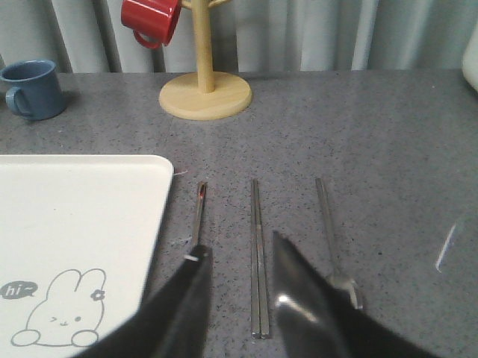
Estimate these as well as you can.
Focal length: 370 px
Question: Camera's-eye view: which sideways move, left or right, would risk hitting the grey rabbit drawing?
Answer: left

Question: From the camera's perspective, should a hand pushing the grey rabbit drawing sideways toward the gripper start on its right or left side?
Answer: left

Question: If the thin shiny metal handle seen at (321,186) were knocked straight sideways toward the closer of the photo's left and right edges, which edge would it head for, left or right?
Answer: right

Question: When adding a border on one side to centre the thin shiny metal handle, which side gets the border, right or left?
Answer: right

